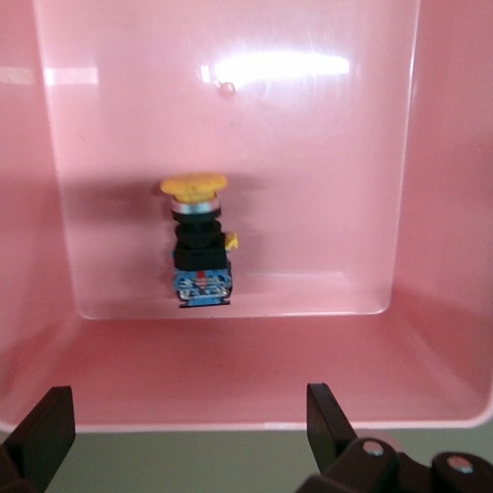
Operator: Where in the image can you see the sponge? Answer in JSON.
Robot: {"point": null}
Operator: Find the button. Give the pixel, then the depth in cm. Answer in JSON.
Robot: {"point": [199, 248], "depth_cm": 24.3}
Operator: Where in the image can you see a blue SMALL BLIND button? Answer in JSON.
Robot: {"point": null}
